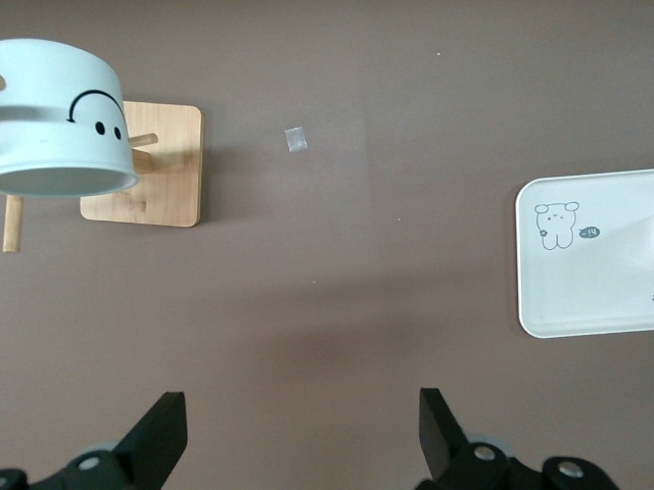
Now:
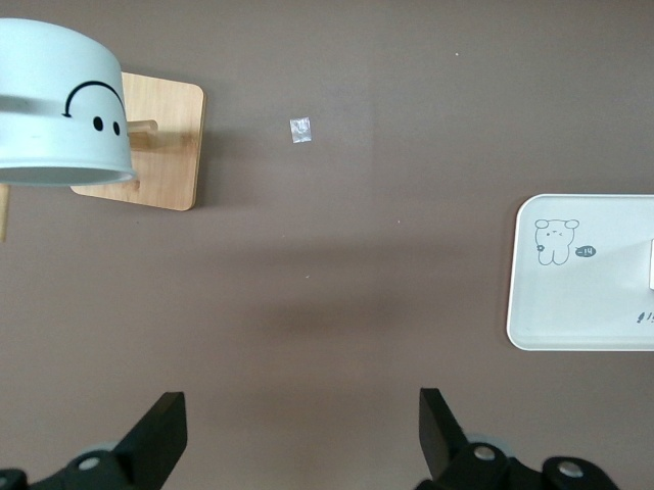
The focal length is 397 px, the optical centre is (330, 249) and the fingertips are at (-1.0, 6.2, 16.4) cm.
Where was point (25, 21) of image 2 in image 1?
[30, 41]
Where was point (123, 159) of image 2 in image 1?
[125, 161]
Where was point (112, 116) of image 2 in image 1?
[113, 122]
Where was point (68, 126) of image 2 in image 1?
[73, 130]
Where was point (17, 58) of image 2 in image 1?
[25, 72]
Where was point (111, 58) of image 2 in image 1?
[111, 72]
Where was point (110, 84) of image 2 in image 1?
[110, 93]
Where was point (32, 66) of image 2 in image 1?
[37, 78]
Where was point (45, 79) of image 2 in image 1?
[50, 89]
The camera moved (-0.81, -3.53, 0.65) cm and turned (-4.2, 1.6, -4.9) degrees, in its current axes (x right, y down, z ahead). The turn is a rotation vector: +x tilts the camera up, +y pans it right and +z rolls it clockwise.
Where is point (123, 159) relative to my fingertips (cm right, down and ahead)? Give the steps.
Same point in image 1: (125, 161)
Lens distortion: small
Without the rotation = (125, 161) rotated by (4.2, -1.6, 4.9) degrees = (116, 110)
Parallax in y = 110 - 159 = -49 px
Pixels from centre = 110 - 249 = -139 px
Depth = (focal length × move down - pixels from centre × move ahead) / parallax = (397 × (-3.53) - (-139) × 0.65) / (-49) = (-1401.41 - (-90.35)) / (-49) = -1311.06 / (-49) = 26.8 cm
Right of the camera = (x - centre x) × depth / focal length = (123 - 330) × 26.8 / 397 = -14.0 cm
Down from the camera = (y - centre y) × depth / focal length = (159 - 249) × 26.8 / 397 = -6.1 cm
From the fingertips = (right, down, depth) - fingertips = (-14.0, -6.1, 26.8) - (-1.0, 6.2, 16.4) = (-13.0, -12.3, 10.4) cm
Between the fingers? no
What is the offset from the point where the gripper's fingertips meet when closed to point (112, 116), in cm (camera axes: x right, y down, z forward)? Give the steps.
Same point in image 1: (113, 122)
Lens distortion: small
Without the rotation = (113, 122) rotated by (4.2, -1.6, 4.9) degrees = (105, 67)
Parallax in y = 67 - 116 = -49 px
Pixels from centre = 67 - 249 = -182 px
Depth = (focal length × move down - pixels from centre × move ahead) / parallax = (397 × (-3.53) - (-182) × 0.65) / (-49) = (-1401.41 - (-118.3)) / (-49) = -1283.11 / (-49) = 26.2 cm
Right of the camera = (x - centre x) × depth / focal length = (112 - 330) × 26.2 / 397 = -14.4 cm
Down from the camera = (y - centre y) × depth / focal length = (116 - 249) × 26.2 / 397 = -8.8 cm
From the fingertips = (right, down, depth) - fingertips = (-14.4, -8.8, 26.2) - (-1.0, 6.2, 16.4) = (-13.4, -15.0, 9.8) cm
Between the fingers? no
